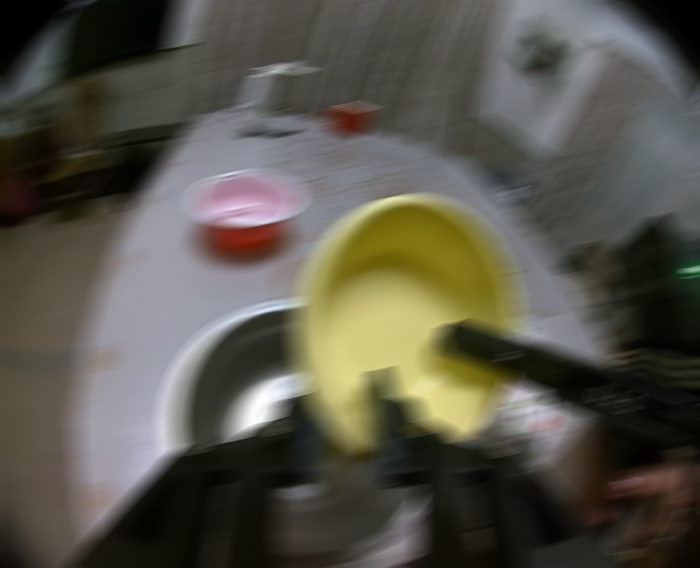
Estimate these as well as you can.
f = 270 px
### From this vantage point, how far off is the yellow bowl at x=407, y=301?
143 mm

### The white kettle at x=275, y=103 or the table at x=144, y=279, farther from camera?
The white kettle

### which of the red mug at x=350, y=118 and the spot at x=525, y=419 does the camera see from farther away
The red mug at x=350, y=118

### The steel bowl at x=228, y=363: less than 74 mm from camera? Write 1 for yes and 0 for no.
0

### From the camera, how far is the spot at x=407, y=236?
128 mm

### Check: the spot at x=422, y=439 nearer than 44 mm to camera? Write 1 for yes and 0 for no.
0

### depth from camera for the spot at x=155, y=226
257 mm

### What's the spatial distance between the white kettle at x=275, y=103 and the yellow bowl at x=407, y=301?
586 mm

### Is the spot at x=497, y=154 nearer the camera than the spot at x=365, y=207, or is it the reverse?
The spot at x=365, y=207

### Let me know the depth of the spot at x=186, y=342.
197 mm

